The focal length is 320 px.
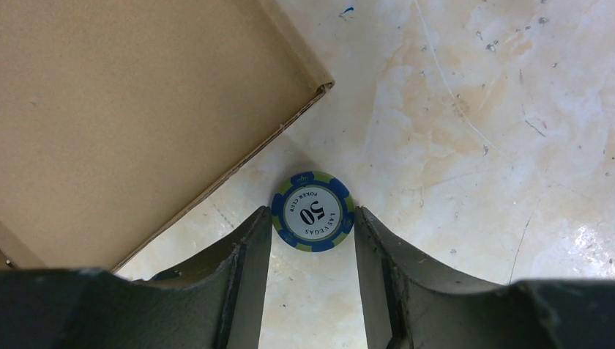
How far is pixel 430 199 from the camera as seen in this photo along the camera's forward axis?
147mm

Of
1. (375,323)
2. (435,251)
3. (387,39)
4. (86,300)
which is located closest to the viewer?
(86,300)

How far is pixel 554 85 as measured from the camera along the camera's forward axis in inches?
5.10

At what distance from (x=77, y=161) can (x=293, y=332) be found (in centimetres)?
14.2

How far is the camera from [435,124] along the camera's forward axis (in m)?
0.138

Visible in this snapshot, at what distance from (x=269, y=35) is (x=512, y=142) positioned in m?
0.116

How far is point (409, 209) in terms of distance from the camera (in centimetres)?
14.9

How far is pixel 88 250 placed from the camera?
0.170 metres

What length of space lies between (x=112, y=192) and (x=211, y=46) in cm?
8.9

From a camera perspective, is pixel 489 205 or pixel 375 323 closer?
pixel 375 323

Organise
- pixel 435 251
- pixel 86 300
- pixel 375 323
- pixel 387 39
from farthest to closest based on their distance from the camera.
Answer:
pixel 435 251 → pixel 387 39 → pixel 375 323 → pixel 86 300

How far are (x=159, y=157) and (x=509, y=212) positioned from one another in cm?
16.7

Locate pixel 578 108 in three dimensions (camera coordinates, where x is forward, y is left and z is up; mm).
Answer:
(131, -115, 28)

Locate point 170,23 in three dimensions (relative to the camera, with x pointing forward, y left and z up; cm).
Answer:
(13.8, 6.0, 6.6)

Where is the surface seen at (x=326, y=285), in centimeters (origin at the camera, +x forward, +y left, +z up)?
(16.3, -1.0, -5.7)

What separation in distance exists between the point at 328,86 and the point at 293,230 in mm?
68

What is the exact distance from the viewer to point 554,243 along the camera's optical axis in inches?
5.72

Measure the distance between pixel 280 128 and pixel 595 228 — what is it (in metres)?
0.152

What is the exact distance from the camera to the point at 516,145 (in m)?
0.137

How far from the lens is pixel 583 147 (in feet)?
0.440

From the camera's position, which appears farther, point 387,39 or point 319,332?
point 319,332

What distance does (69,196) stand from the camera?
16.3cm

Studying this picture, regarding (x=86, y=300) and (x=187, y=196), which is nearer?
(x=86, y=300)
